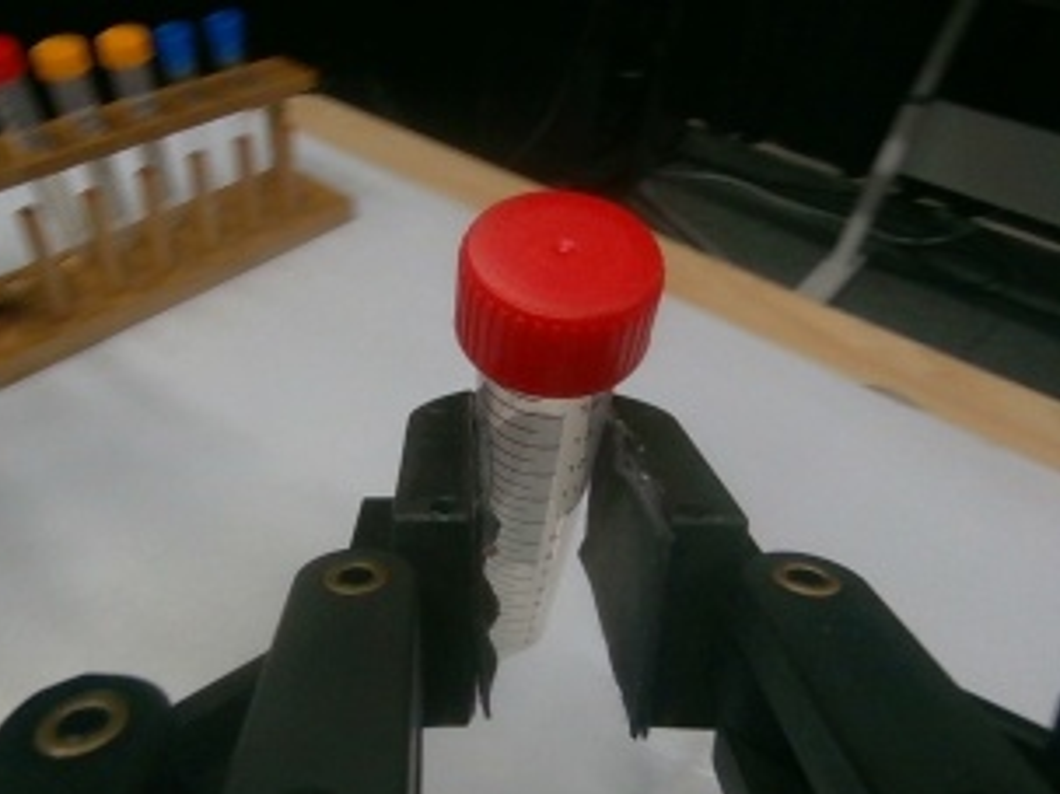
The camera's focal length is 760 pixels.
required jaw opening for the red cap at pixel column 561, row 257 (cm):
1.7
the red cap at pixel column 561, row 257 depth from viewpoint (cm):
6.6
